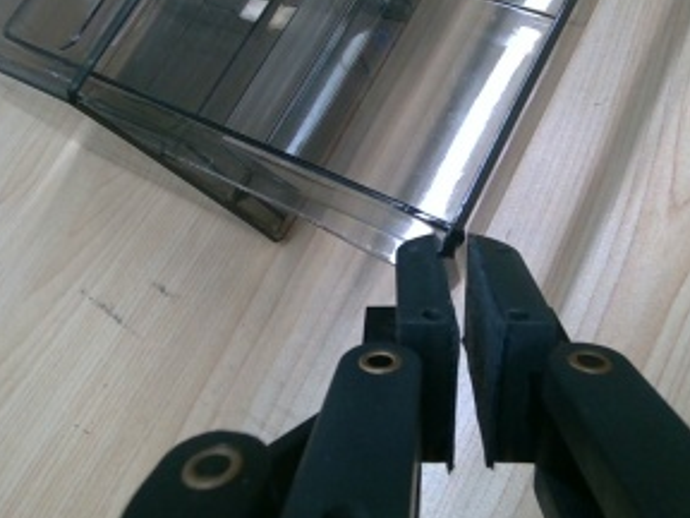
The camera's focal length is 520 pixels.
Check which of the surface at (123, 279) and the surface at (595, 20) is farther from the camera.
the surface at (123, 279)
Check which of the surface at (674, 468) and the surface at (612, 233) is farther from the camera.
the surface at (612, 233)
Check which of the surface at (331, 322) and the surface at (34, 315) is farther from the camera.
the surface at (34, 315)
